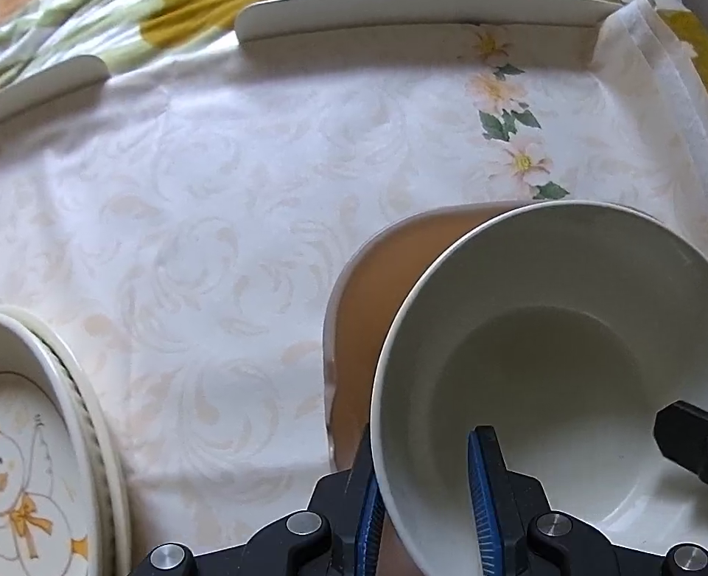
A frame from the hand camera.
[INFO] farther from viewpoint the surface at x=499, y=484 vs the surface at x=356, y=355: surface at x=356, y=355
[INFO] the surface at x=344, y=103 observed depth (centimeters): 27.2
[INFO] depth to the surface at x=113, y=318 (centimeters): 23.7
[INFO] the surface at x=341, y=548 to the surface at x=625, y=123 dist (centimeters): 27.4
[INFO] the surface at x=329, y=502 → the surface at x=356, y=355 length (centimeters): 6.3
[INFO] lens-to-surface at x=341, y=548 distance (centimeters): 7.3
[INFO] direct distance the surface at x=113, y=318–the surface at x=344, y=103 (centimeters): 18.9
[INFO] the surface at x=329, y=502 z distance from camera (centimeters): 8.6
